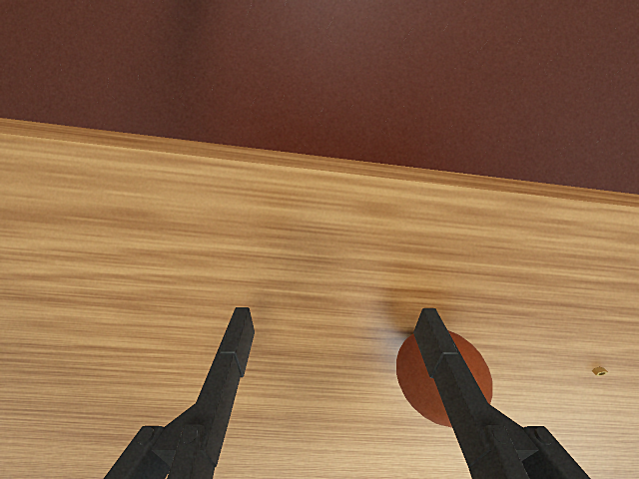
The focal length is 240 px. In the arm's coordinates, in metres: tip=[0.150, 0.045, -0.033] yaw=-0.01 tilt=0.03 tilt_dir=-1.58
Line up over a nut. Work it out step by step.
Nut: at (599, 371)
Where the gripper would land: (331, 263)
Gap right in the picture ≈ 0.296 m
Gap up in the picture ≈ -0.149 m
Picture right, in the arm's axes = (cos(yaw), sin(yaw)) = (cos(-0.01), sin(-0.01)) = (1.000, -0.010)
Picture up, in the arm's axes = (-sin(yaw), cos(yaw)) = (0.010, 1.000)
Move = gap right × picture right + gap up × picture up = 0.296 × (1.000, -0.010) + (-0.149) × (0.010, 1.000) = (0.295, -0.152) m
Target = tip + move = (0.150, 0.045) + (0.295, -0.152) = (0.445, -0.107) m
Distance to move = √(0.295² + (-0.152)²) = 0.332 m
Lined up before moving (within 0.02 m)? 0.332 ≥ 0.02, so no
